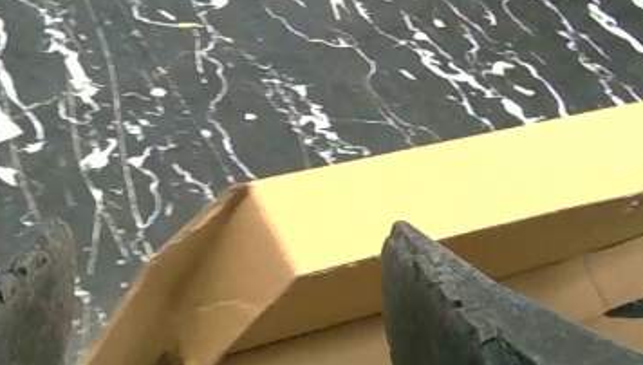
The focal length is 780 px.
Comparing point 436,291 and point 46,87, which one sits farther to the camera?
point 46,87

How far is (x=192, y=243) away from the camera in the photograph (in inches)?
7.58

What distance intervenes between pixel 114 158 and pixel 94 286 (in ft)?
0.23

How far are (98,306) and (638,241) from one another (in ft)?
0.80

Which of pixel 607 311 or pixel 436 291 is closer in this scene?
pixel 436 291

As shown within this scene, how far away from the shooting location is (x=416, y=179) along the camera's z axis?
0.20 m

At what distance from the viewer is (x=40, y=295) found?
0.394 feet

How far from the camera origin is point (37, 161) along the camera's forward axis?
34.7 cm

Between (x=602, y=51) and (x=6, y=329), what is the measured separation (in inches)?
18.59

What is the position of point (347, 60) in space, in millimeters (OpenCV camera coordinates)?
(14, -69, 445)

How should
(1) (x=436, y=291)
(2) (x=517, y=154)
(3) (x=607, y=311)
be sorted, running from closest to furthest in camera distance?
(1) (x=436, y=291) → (2) (x=517, y=154) → (3) (x=607, y=311)

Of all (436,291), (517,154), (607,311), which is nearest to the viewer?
(436,291)

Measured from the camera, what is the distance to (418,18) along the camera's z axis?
0.49 meters

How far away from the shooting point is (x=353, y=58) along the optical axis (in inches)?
17.64

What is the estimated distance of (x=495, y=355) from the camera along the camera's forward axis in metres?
0.09

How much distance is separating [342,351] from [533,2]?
31.1 cm

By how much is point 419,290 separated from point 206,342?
0.10 meters

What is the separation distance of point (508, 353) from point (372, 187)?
108 millimetres

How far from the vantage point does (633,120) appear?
0.764ft

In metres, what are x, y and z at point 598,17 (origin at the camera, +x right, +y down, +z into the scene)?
(0.182, -0.110, 0.534)

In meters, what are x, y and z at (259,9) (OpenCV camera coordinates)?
(-0.038, -0.102, 0.458)

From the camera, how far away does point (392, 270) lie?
138 millimetres
